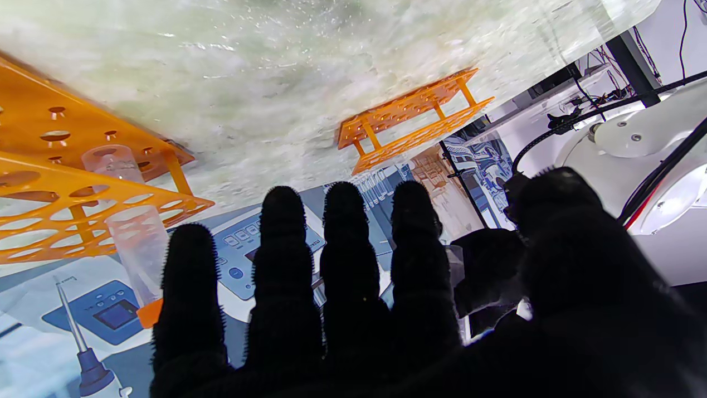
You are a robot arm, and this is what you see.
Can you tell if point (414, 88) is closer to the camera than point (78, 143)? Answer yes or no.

no

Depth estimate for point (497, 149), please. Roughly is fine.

2655 millimetres

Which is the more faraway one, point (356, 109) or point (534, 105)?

point (534, 105)

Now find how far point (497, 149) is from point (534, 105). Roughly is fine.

1027 millimetres

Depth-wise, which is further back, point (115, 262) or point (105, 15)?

point (115, 262)

